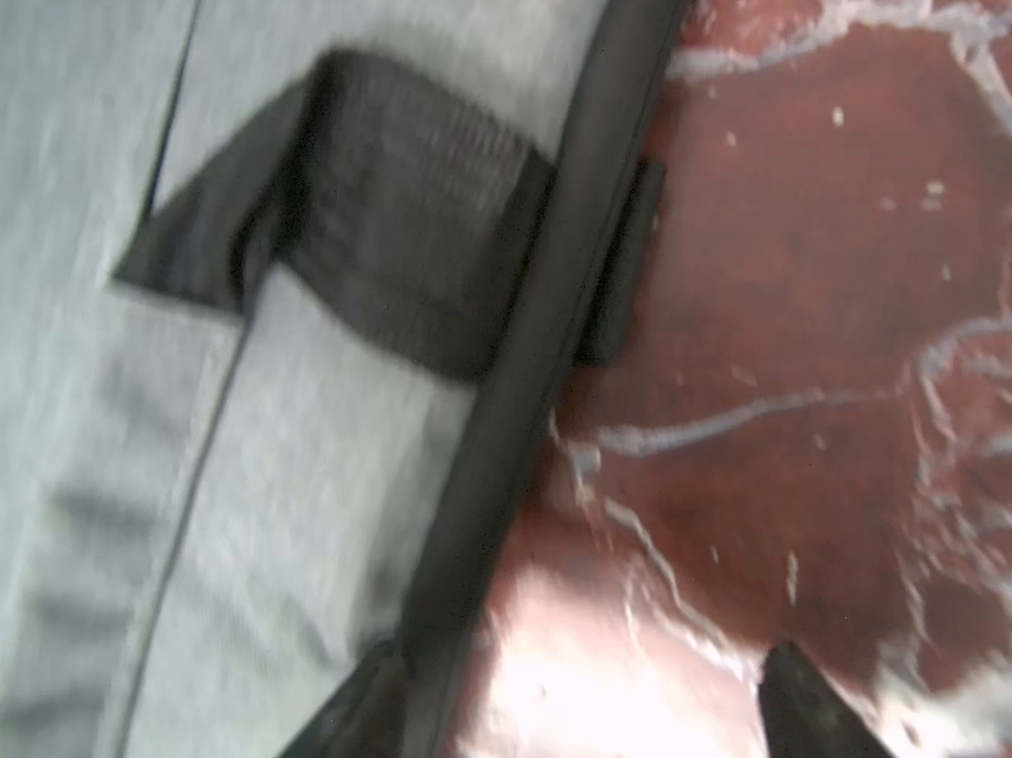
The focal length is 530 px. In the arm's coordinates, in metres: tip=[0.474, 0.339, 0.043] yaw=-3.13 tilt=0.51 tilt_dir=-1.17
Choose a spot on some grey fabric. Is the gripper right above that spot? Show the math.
Grey fabric: at (16, 14)
Where the gripper would land: (605, 617)
Gap right in the picture ≈ -0.111 m
Gap up in the picture ≈ 0.115 m
Picture right, in the arm's axes = (cos(yaw), sin(yaw)) = (cos(-3.13), sin(-3.13)) = (-1.000, -0.012)
Picture up, in the arm's axes = (-sin(yaw), cos(yaw)) = (0.012, -1.000)
Move = gap right * picture right + gap up * picture up = -0.111 * (-1.000, -0.012) + 0.115 * (0.012, -1.000) = (0.112, -0.114) m
New position = tip + move = (0.474, 0.339) + (0.112, -0.114) = (0.586, 0.225) m
Length of the move = sqrt(0.112^2 + (-0.114)^2) = 0.160 m
Lined up (within 0.02 m)? 0.160 >= 0.02, so no
